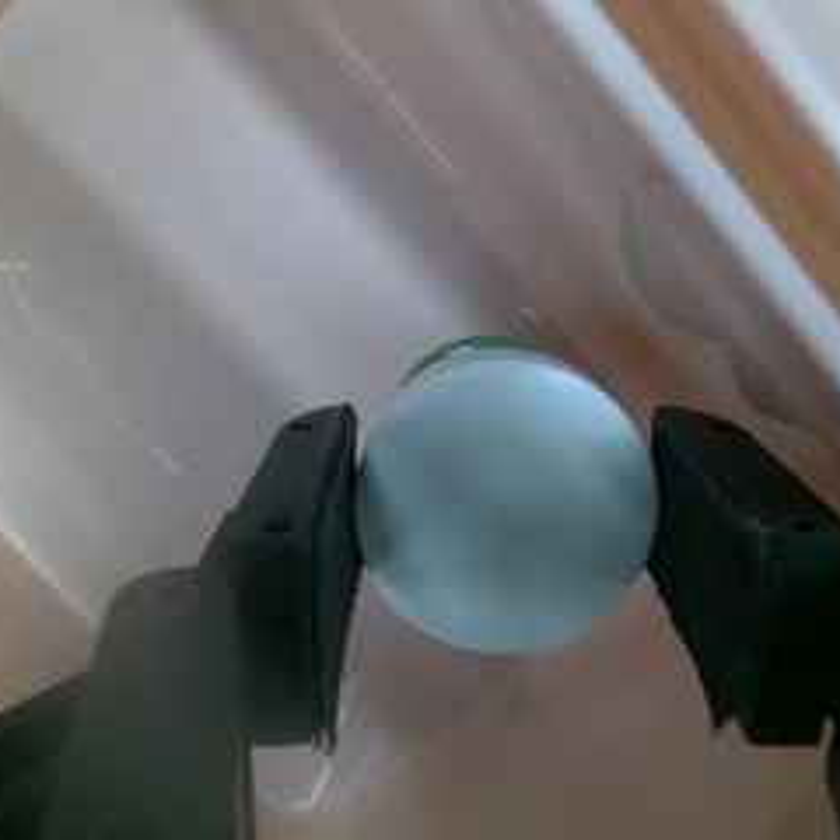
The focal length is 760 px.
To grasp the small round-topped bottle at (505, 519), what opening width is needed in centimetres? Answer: 3.5
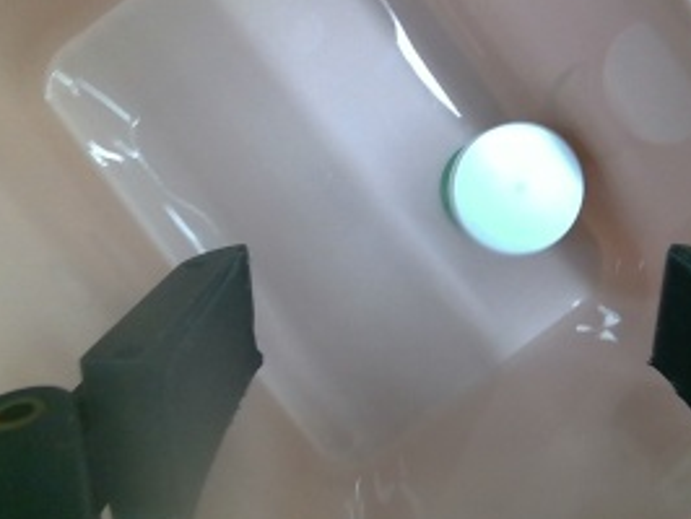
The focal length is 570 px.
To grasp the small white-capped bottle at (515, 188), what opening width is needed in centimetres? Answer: 4.0
